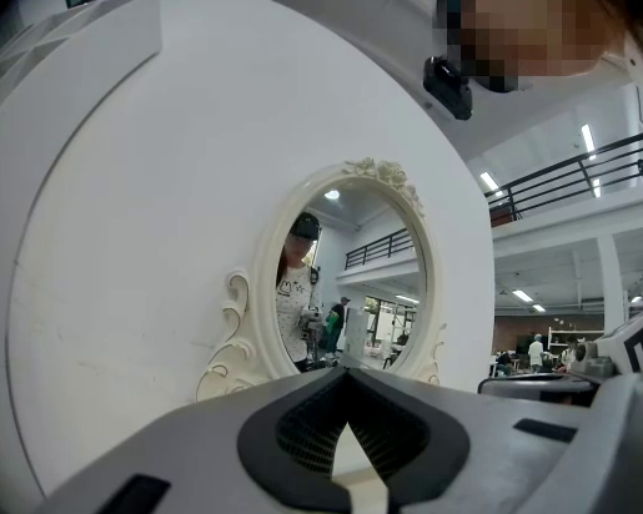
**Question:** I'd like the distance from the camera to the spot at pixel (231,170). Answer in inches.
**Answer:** 16.3

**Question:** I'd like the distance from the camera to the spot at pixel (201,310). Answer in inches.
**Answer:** 13.6

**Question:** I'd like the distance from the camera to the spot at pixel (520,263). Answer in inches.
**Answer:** 91.4

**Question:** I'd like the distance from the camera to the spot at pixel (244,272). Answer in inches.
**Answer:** 13.4

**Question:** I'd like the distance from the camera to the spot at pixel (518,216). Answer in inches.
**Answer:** 89.2

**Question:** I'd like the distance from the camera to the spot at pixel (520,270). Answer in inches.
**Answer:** 99.8

